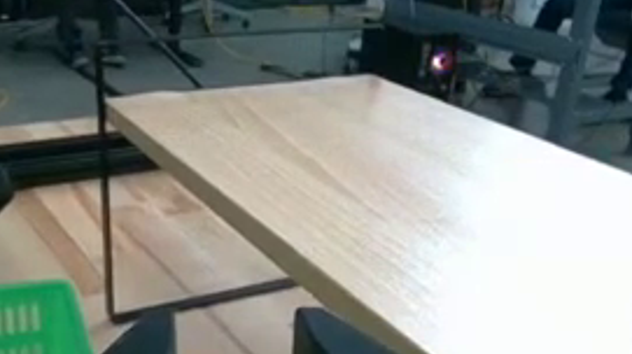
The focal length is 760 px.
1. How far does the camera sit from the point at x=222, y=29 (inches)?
Approx. 166.8 inches
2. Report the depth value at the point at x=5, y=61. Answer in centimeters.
Approx. 372.8 centimeters
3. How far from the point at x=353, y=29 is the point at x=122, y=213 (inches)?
Approx. 153.5 inches
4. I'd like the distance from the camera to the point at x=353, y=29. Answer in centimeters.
Approx. 442.4 centimeters
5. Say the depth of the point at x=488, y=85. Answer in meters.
Approx. 3.747 meters
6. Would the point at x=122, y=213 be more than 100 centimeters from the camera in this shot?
No
